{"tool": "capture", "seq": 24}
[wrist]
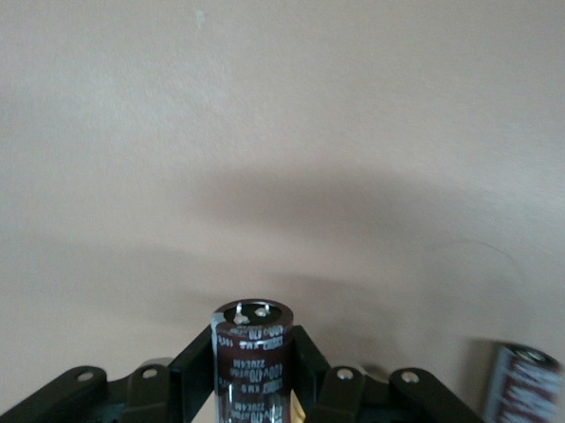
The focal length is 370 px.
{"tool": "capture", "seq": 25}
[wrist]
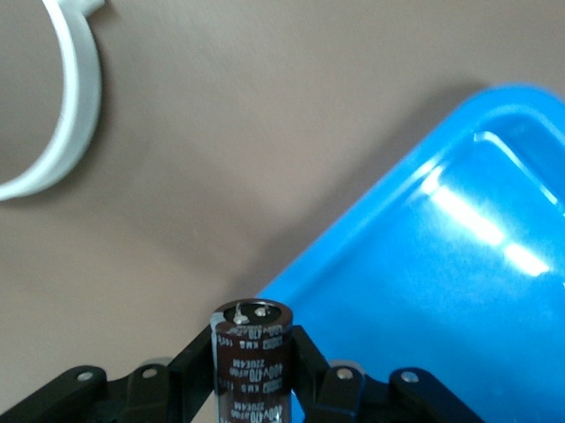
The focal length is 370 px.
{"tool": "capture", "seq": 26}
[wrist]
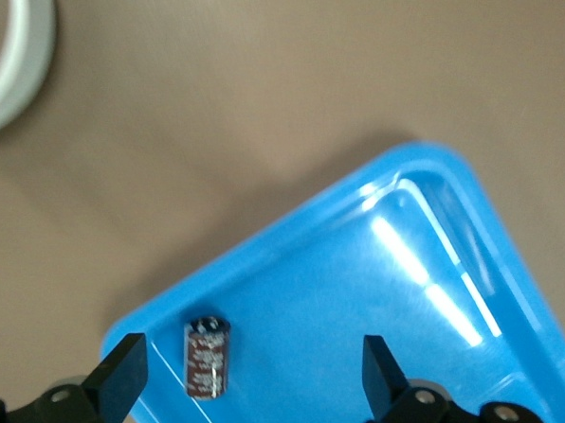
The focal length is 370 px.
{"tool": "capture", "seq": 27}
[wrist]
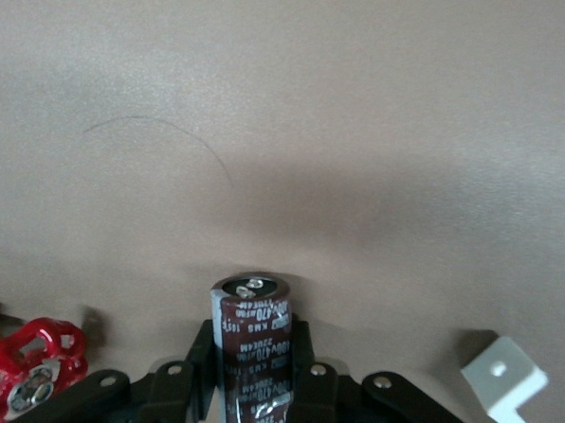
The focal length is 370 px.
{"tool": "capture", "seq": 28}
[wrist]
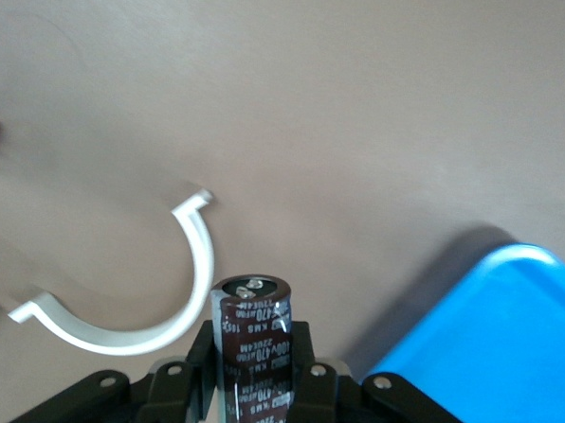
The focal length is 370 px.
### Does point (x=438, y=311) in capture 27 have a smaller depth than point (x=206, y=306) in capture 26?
Yes

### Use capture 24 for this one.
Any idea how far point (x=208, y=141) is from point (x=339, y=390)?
~14.9 cm

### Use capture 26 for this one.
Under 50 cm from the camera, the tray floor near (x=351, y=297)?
Yes

